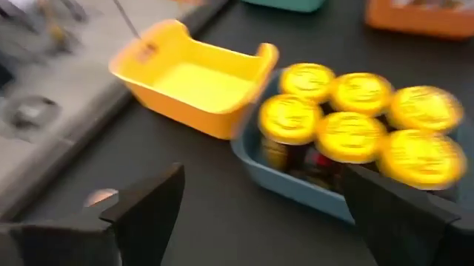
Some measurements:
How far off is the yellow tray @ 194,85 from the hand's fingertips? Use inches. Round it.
About 13 inches

